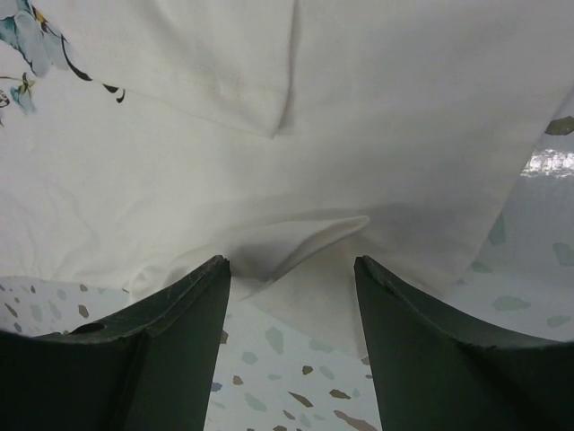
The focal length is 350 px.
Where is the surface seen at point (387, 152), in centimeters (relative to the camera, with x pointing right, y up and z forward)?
(3.7, 2.8, 14.1)

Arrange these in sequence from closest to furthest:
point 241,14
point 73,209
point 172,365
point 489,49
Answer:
point 172,365 < point 489,49 < point 241,14 < point 73,209

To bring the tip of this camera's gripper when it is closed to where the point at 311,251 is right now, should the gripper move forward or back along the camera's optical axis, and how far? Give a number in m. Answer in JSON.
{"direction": "forward", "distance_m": 0.023}

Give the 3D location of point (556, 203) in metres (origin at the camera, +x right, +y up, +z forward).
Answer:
(0.094, 0.006, 0.126)

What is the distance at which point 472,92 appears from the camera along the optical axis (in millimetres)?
121

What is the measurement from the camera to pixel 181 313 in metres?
0.09

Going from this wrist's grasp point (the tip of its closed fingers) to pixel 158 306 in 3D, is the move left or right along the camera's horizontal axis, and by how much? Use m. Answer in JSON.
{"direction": "left", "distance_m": 0.033}

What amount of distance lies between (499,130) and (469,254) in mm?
51

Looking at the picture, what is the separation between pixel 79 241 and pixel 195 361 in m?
0.19

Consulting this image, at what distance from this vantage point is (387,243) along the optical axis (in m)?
0.16

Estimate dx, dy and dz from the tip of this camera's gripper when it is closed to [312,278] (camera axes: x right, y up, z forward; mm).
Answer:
(11, -12, 34)

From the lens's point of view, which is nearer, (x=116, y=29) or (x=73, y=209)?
(x=116, y=29)

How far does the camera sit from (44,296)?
315 mm

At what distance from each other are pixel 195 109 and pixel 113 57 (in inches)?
2.09

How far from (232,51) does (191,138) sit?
47 mm

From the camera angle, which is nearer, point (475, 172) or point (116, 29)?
point (475, 172)

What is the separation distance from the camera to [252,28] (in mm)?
140

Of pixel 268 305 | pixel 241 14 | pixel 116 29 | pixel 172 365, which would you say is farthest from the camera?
pixel 268 305

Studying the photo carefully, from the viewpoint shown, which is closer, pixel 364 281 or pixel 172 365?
pixel 172 365

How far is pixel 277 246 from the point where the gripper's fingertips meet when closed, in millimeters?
30

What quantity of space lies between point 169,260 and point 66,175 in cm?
8.5

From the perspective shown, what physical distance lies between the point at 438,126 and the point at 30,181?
0.26m

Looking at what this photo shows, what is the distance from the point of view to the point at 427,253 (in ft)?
0.50

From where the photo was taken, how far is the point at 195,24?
5.84 inches

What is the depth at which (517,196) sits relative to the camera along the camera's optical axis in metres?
0.13

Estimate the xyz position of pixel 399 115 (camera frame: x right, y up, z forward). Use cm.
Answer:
(4.0, 4.0, 13.3)

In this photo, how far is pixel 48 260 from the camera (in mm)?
275
